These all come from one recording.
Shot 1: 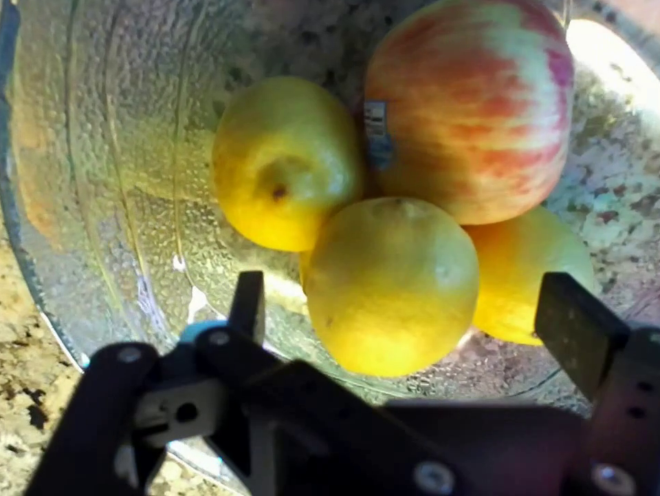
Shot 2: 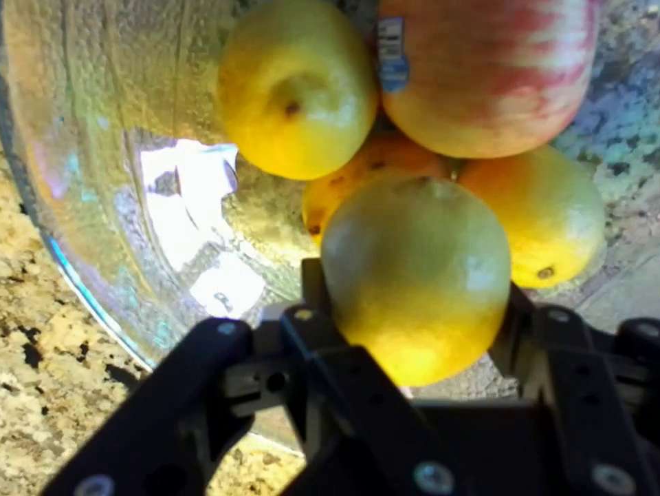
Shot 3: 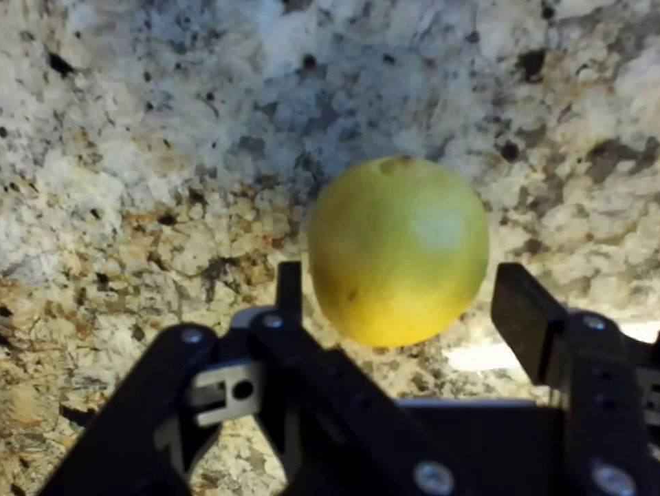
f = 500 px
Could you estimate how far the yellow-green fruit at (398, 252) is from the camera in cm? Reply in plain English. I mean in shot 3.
Around 13.6 cm.
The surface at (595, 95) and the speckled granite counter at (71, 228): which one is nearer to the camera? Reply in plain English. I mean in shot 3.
Pretty sure it's the surface at (595, 95).
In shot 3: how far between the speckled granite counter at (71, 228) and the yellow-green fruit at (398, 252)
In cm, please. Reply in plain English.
Roughly 15.3 cm in a straight line.
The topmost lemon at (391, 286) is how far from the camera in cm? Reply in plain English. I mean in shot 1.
It's roughly 15.3 cm from the lens.
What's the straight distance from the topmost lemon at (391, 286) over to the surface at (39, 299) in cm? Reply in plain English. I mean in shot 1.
I'd say 11.9 cm.
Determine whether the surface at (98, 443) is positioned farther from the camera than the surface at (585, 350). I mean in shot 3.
No
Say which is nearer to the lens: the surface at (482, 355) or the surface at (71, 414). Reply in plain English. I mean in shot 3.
The surface at (482, 355) sits closer.
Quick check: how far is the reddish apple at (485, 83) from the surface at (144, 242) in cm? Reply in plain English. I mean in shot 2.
14.1 cm or so.
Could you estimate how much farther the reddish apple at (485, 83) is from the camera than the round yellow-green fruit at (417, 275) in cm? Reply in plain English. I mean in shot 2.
Looks like 2.7 cm.
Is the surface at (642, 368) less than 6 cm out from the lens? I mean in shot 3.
No
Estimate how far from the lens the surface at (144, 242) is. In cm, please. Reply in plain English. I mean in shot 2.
It's about 20.5 cm away.
